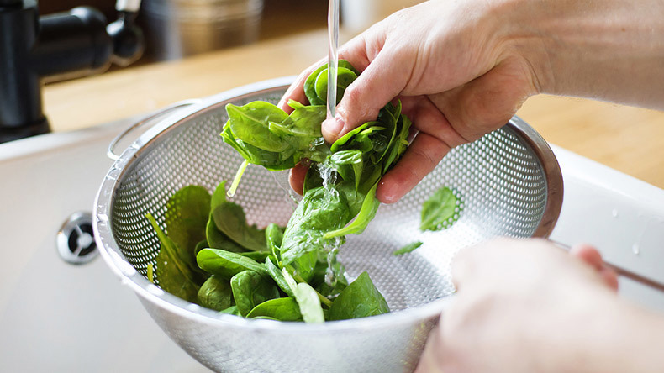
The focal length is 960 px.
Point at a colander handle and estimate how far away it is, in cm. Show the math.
Location: (144, 122)
Edges: (106, 150), (197, 98)
Size in the image = √((197 − 106)² + (150 − 98)²) = 105 px
Actual size ≈ 6.8 cm
Distance = focal length × actual size ÷ size in the image = 960 × 6.8 ÷ 105 = 62.2 cm
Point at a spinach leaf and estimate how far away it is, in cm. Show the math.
Location: (312, 228)
Edges: (292, 265), (332, 193)
Size in the image = √((332 − 292)² + (265 − 193)²) = 82 px
Actual size ≈ 4.7 cm
Distance = focal length × actual size ÷ size in the image = 960 × 4.7 ÷ 82 = 55.0 cm
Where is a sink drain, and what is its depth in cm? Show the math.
Location: (76, 239)
Edges: (76, 264), (79, 212)
Size in the image = √((79 − 76)² + (264 − 212)²) = 52 px
Actual size ≈ 3.6 cm
Distance = focal length × actual size ÷ size in the image = 960 × 3.6 ÷ 52 = 66.5 cm
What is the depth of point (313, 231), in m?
0.545
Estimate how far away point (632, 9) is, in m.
0.558
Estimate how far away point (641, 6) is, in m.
0.555
